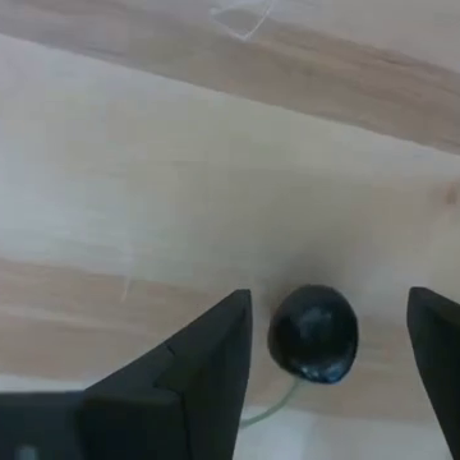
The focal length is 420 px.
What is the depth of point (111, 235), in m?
0.109
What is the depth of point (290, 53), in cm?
10.2
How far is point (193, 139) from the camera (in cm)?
10.5
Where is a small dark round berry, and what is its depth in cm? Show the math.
Location: (314, 335)
Opposite edges: (270, 352), (346, 373)
Size in the image = √((346 − 270)² + (373 − 352)²) = 79 px
Real size ≈ 2.0 cm
Distance = focal length × real size ÷ size in the image = 420 × 2.0 ÷ 79 = 10.6 cm
